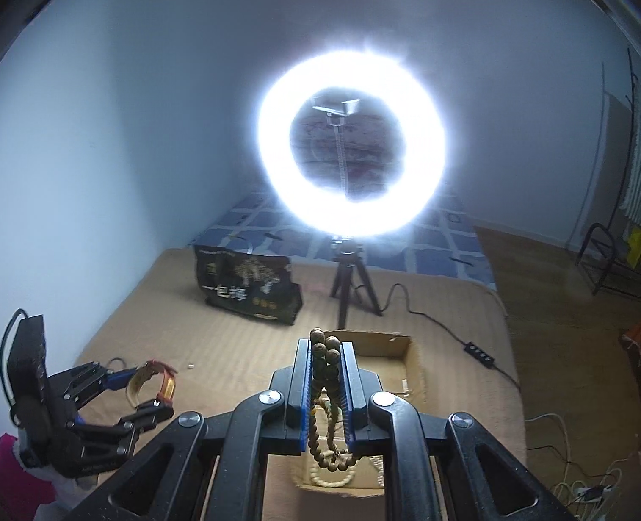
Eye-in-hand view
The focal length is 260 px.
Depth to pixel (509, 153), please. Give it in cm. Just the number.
124.2

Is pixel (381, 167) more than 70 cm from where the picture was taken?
Yep.

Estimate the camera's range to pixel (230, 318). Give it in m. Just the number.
0.543

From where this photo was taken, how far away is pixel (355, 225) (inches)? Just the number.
15.5

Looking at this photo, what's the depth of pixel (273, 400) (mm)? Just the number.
74

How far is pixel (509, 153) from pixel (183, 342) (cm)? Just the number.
189.1

